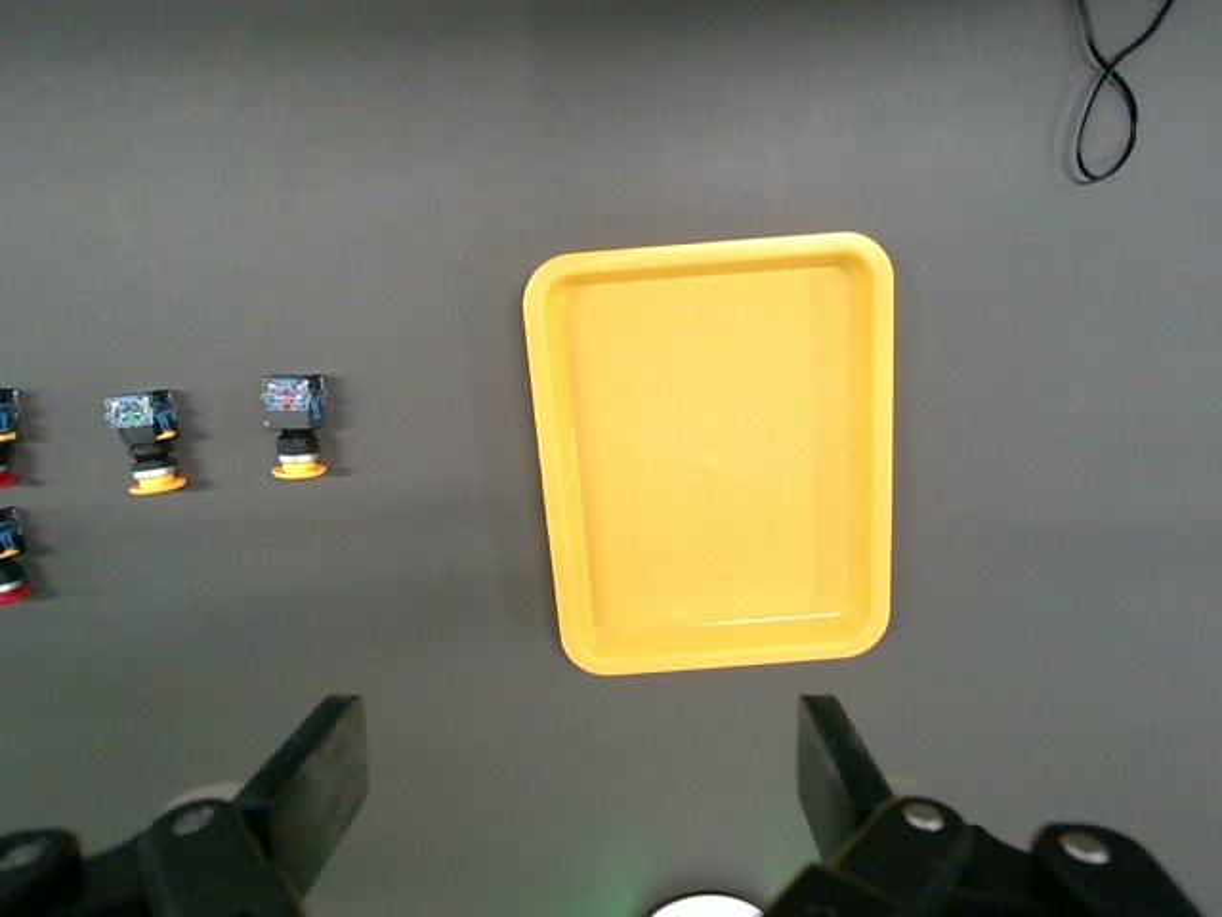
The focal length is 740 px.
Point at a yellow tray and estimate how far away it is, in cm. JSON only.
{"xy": [716, 451], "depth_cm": 58.1}
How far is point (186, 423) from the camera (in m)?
0.584
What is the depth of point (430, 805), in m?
0.671
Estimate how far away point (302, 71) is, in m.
0.517
